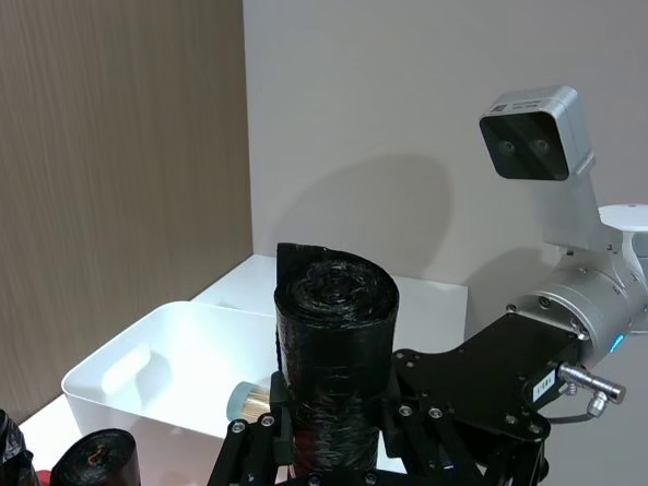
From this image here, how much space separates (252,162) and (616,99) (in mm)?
677

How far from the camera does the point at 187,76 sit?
2.353ft

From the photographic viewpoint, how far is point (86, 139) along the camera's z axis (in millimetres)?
549

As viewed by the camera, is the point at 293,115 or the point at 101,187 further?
the point at 293,115

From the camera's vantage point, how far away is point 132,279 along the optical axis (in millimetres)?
660

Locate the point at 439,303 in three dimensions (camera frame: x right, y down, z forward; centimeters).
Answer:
(21.5, 11.2, 80.7)

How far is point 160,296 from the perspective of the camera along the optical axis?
0.73 metres

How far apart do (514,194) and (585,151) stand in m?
0.60

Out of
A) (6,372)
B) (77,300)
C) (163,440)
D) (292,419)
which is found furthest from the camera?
(77,300)

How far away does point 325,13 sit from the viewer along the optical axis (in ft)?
2.60

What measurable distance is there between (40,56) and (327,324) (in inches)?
20.43

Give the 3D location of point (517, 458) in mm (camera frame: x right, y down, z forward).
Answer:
(80, 90, 180)

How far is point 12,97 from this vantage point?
0.46m

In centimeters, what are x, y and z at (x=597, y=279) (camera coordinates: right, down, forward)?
(17.4, 2.3, 27.5)

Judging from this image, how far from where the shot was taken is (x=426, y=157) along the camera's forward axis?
0.81m

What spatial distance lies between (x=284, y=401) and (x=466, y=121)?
71.8 cm

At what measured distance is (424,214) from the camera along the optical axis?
2.793 feet

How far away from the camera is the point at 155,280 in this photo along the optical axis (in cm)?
70.9

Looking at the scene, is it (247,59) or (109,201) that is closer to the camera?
(109,201)

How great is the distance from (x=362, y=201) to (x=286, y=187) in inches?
6.67

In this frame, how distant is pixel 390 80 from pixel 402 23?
0.10 meters

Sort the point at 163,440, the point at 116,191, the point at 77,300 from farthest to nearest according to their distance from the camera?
the point at 116,191 → the point at 77,300 → the point at 163,440

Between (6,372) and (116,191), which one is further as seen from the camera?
(116,191)
